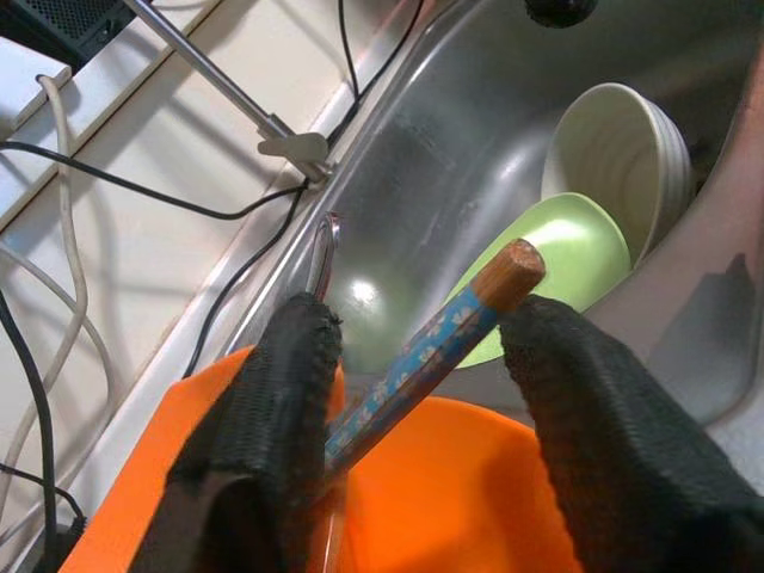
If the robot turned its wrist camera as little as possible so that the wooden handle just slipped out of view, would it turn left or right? left
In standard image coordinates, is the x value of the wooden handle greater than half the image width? yes
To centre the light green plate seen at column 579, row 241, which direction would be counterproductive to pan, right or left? left
